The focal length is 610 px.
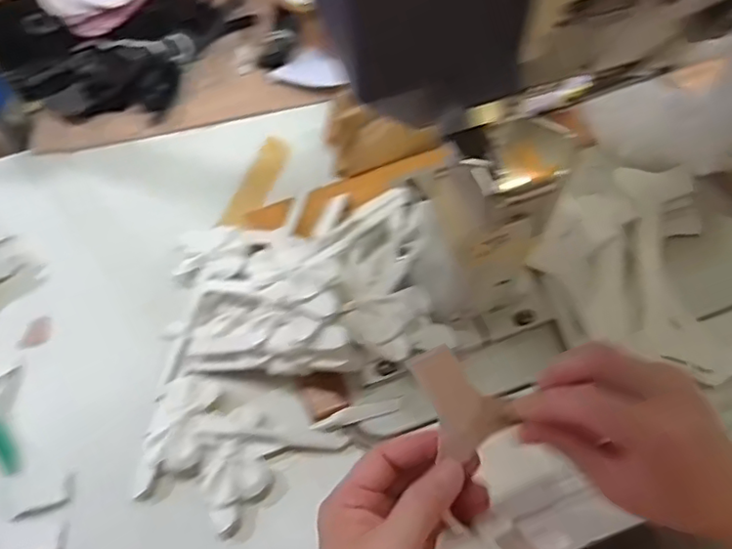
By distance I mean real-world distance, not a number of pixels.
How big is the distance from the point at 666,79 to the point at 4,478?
64.1cm

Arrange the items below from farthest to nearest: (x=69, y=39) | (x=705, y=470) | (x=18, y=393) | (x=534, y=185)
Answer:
(x=69, y=39) > (x=18, y=393) > (x=534, y=185) > (x=705, y=470)

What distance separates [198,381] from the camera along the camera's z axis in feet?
1.546

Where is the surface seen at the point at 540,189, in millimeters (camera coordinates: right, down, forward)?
(97, -47, 333)

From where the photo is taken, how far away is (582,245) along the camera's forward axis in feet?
1.562

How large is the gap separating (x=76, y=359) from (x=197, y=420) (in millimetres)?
136

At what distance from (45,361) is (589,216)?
0.456 m

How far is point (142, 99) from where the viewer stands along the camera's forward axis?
0.650m

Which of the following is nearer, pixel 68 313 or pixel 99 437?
pixel 99 437

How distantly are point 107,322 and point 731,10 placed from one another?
498 millimetres

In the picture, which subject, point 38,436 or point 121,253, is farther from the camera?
point 121,253

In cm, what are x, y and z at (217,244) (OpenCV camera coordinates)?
(-12.4, -2.5, 51.6)

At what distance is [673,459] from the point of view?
0.878 ft

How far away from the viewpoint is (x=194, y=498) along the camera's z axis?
43.1cm

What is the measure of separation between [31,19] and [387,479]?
691 mm

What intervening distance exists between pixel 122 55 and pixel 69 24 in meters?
0.093

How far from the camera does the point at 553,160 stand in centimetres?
33.8

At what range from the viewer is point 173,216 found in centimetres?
59.3

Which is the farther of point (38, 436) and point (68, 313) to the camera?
point (68, 313)

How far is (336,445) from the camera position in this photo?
436 millimetres

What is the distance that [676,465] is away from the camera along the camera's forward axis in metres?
0.269

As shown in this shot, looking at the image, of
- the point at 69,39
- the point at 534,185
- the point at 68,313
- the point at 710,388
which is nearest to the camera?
the point at 534,185

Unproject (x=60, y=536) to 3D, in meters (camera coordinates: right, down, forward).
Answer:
(-0.207, 0.178, 0.423)
